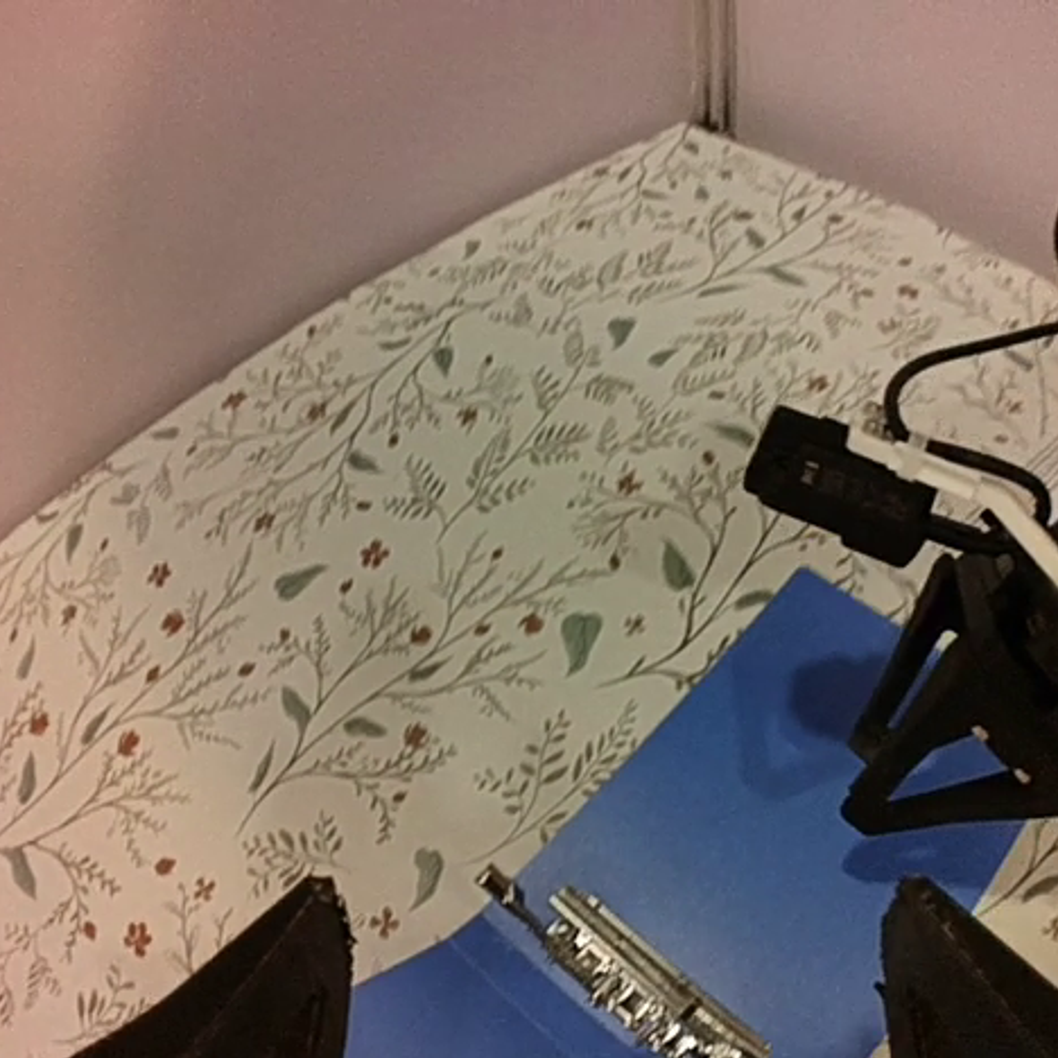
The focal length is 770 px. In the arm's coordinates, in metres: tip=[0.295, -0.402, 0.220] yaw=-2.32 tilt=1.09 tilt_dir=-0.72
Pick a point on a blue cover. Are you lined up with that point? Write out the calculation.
Blue cover: at (717, 846)
Spot straight below the gripper: (646, 1003)
Offset right in the image ≈ 0.030 m
Offset up in the image ≈ 0.066 m
Image right, in the arm's axes = (cos(yaw), sin(yaw)) = (cos(-2.32), sin(-2.32)) = (-0.681, -0.732)
Image up, in the arm's axes = (-sin(yaw), cos(yaw)) = (0.732, -0.681)
Move = offset right * image right + offset up * image up = 0.030 * (-0.681, -0.732) + 0.066 * (0.732, -0.681) = (0.028, -0.067) m
New position = tip + move = (0.295, -0.402) + (0.028, -0.067) = (0.323, -0.469) m
Length of the move = sqrt(0.028^2 + (-0.067)^2) = 0.073 m
Lined up (within 0.02 m)? 0.073 >= 0.02, so no
